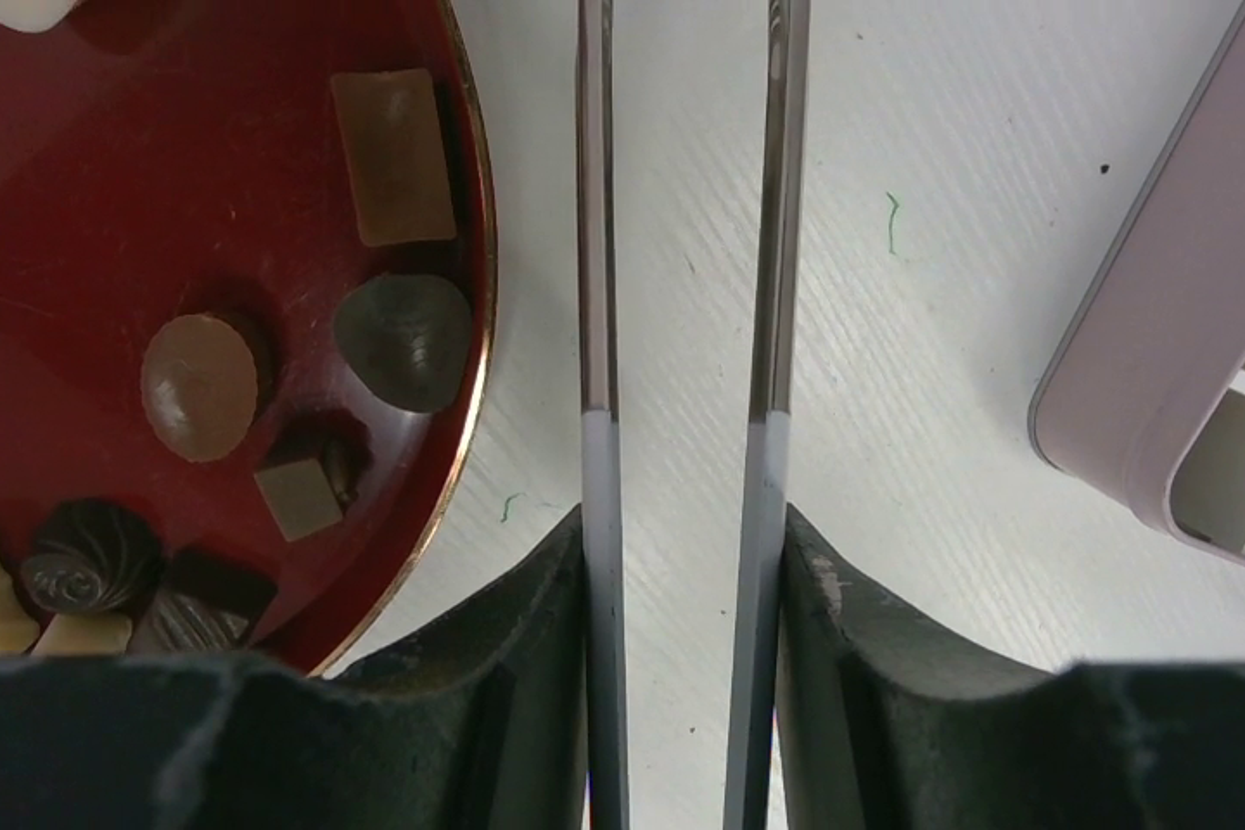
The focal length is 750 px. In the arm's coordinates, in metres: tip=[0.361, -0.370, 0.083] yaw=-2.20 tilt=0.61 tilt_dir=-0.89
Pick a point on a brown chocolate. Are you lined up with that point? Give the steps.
Brown chocolate: at (384, 99)
Where the gripper would land if lowered vertically: (645, 413)
Offset right in the picture ≈ -0.057 m
Offset up in the picture ≈ 0.081 m
Picture right, in the arm's axes = (cos(yaw), sin(yaw)) = (cos(-2.20), sin(-2.20)) = (-0.589, -0.808)
Picture up, in the arm's axes = (-sin(yaw), cos(yaw)) = (0.808, -0.589)
Move = offset right × picture right + offset up × picture up = -0.057 × (-0.589, -0.808) + 0.081 × (0.808, -0.589) = (0.099, -0.002) m
Target = tip + move = (0.361, -0.370) + (0.099, -0.002) = (0.460, -0.372) m
Length of the move = √(0.099² + (-0.002)²) = 0.099 m
Lined up (within 0.02 m)? 0.099 ≥ 0.02, so no
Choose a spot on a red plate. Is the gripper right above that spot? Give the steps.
Red plate: at (151, 203)
Where the gripper would land if lowered vertically: (645, 413)
Offset right in the picture ≈ -0.114 m
Offset up in the picture ≈ 0.060 m
Picture right, in the arm's axes = (cos(yaw), sin(yaw)) = (cos(-2.20), sin(-2.20)) = (-0.589, -0.808)
Picture up, in the arm's axes = (-sin(yaw), cos(yaw)) = (0.808, -0.589)
Move = offset right × picture right + offset up × picture up = -0.114 × (-0.589, -0.808) + 0.060 × (0.808, -0.589) = (0.116, 0.057) m
Target = tip + move = (0.361, -0.370) + (0.116, 0.057) = (0.477, -0.313) m
Length of the move = √(0.116² + 0.057²) = 0.129 m
Lined up (within 0.02 m)? 0.129 ≥ 0.02, so no
